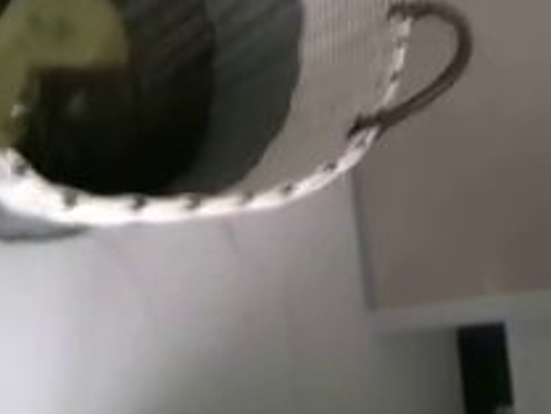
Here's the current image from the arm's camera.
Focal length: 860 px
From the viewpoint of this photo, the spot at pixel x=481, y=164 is 1.184 m away.
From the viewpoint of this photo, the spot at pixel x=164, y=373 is 1.066 m away.
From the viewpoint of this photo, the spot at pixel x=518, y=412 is 1.351 m away.
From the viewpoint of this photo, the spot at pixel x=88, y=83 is 1.015 m away.
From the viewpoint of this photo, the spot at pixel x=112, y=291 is 1.033 m away.
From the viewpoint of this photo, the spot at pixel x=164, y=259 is 1.090 m away.
